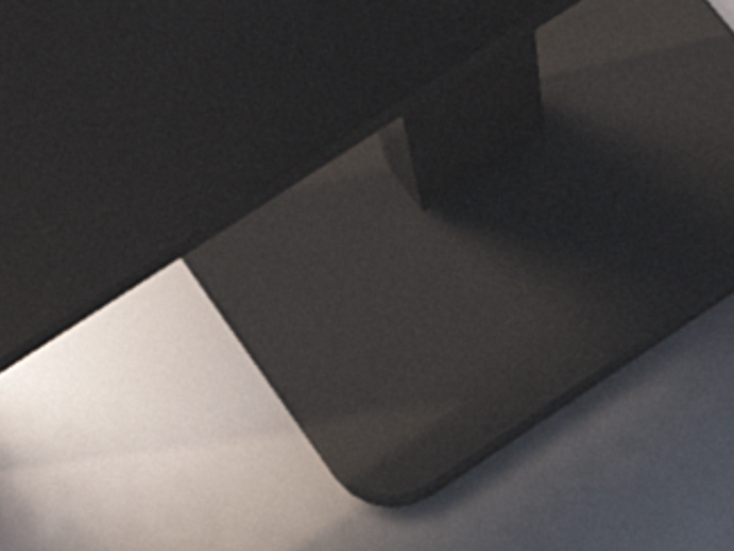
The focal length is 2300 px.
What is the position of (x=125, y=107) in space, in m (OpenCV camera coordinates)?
(-0.068, -0.047, 0.655)

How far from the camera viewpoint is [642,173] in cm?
84.9

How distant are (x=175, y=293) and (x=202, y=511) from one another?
8.6 centimetres

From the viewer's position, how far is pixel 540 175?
85.3 cm

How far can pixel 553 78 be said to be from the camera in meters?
0.868

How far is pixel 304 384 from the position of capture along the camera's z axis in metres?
0.831

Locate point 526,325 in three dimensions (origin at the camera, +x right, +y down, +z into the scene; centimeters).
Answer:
(5.8, 1.8, 83.1)

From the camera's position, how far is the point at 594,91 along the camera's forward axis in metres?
0.864

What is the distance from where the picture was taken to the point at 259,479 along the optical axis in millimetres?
830

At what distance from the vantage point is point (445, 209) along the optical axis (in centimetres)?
85.2

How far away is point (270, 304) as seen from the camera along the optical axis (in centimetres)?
84.5

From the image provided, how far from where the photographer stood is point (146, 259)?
2.408 ft

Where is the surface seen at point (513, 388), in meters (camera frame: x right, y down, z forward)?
(0.052, 0.040, 0.822)
